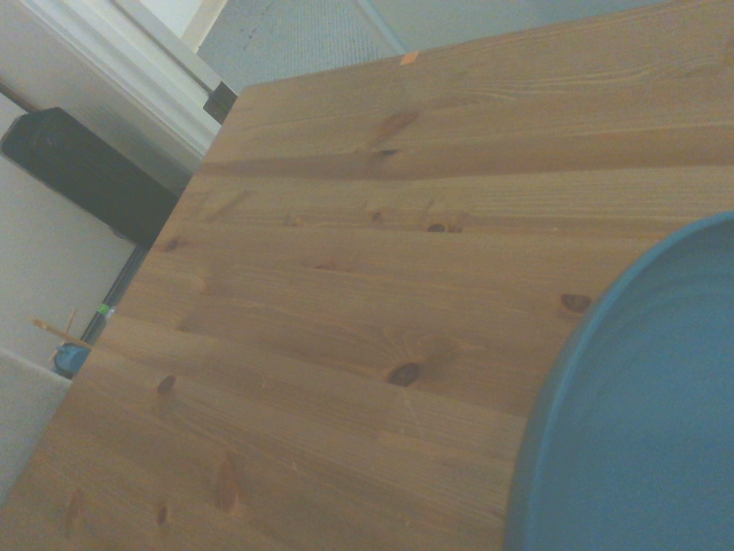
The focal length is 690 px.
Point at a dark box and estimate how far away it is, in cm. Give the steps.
Pixel: (93, 171)
Edge pixels: (70, 200), (108, 144)
Size in pixels = √((108 − 70)² + (200 − 144)²) = 68 px
Real size ≈ 22.6 cm
Depth = focal length × real size / size in pixels = 690 × 22.6 / 68 = 229.3 cm
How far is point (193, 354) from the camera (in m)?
0.723
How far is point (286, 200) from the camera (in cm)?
76.7
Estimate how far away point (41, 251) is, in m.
2.351
